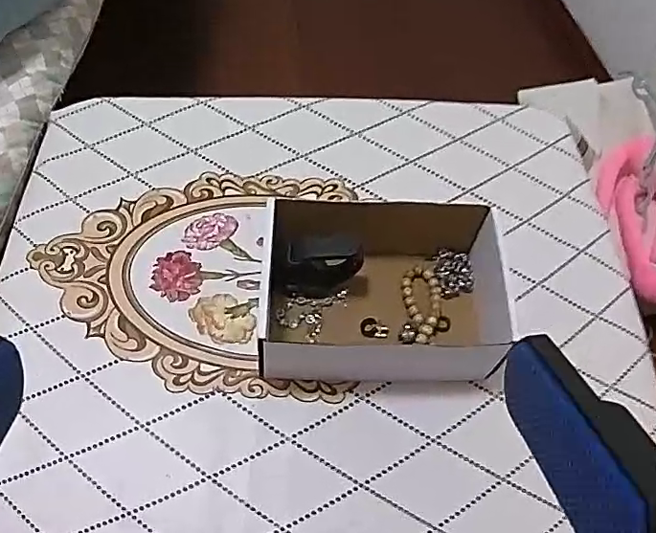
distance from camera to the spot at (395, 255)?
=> 50.9 cm
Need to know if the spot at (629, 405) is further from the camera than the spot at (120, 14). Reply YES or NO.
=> NO
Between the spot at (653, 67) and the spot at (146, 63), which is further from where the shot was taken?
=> the spot at (146, 63)
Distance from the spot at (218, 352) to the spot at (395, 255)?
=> 17.2 cm
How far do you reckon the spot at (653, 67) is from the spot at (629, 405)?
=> 80.6 cm
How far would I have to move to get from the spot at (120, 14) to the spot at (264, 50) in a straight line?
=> 42.2 cm
